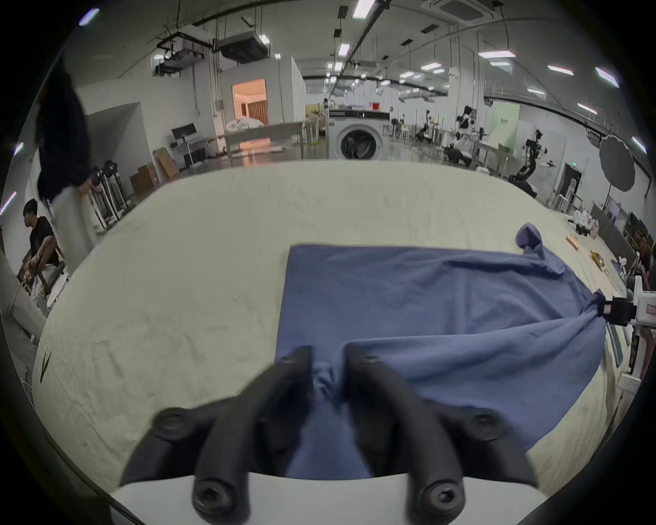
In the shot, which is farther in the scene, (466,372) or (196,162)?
(196,162)

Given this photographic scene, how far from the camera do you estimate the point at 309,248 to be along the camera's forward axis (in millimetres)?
273

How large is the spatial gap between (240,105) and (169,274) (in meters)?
7.47

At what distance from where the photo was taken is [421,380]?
107 millimetres

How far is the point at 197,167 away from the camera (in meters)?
4.02

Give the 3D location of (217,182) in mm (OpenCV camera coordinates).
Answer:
(-409, -296, 597)

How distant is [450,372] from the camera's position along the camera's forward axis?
4.18 inches

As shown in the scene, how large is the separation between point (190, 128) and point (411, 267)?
6493mm

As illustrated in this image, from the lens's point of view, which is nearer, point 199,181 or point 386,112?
point 199,181

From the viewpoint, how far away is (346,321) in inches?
7.61

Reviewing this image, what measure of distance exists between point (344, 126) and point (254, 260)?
5.824 ft

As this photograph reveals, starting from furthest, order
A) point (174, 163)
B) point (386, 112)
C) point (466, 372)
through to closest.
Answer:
point (174, 163) → point (386, 112) → point (466, 372)

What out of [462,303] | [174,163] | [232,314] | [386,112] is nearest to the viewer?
[462,303]

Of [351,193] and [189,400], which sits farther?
[351,193]

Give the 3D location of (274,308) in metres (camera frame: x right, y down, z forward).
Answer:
(-0.062, 0.052, 0.210)

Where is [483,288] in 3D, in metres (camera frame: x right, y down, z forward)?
(0.166, 0.028, 0.164)

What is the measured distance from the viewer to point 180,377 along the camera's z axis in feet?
0.45

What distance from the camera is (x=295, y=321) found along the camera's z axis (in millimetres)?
194

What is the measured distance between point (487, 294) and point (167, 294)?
40.7cm

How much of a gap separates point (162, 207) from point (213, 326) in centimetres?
57.2

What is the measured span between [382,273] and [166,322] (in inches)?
11.32

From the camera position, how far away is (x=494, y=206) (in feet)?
1.48

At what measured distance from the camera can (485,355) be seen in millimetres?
106
